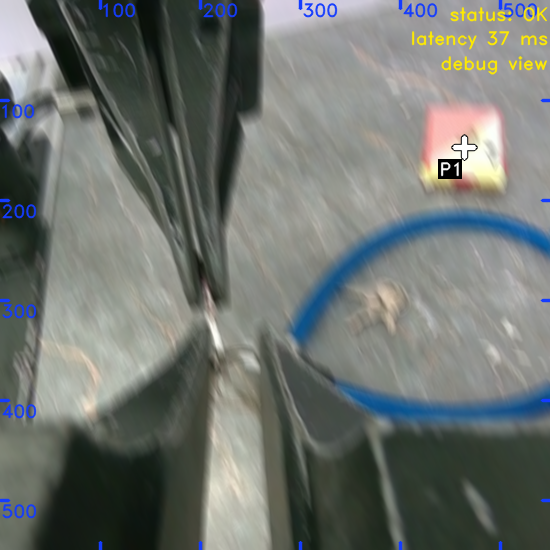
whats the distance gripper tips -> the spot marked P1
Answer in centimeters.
37.2
